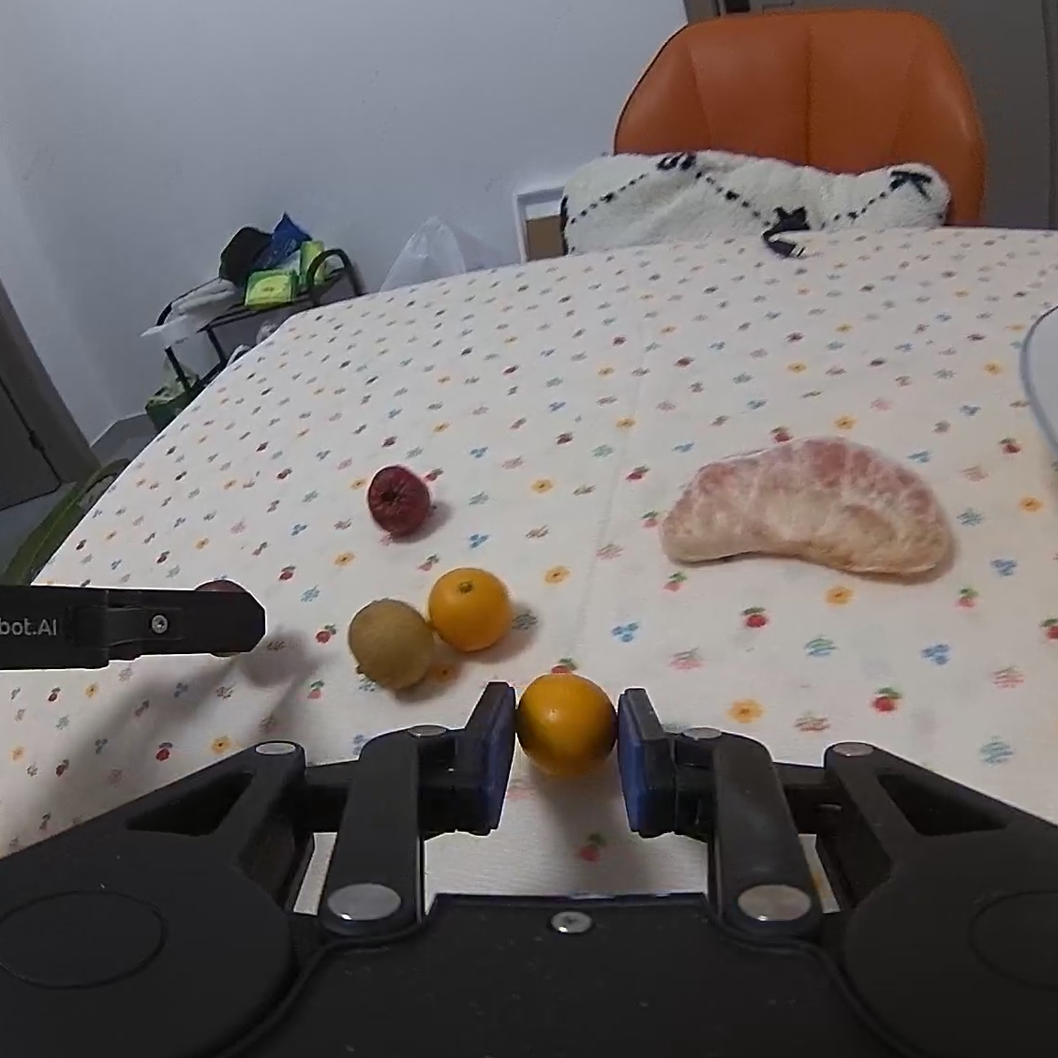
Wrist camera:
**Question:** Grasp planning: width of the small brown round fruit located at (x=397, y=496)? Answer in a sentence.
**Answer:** I'd put it at 1.0 in.

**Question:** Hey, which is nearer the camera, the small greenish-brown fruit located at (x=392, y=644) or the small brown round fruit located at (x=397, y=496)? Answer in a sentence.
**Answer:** The small greenish-brown fruit is in front.

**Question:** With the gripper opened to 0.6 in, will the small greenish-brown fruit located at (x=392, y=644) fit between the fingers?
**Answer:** no

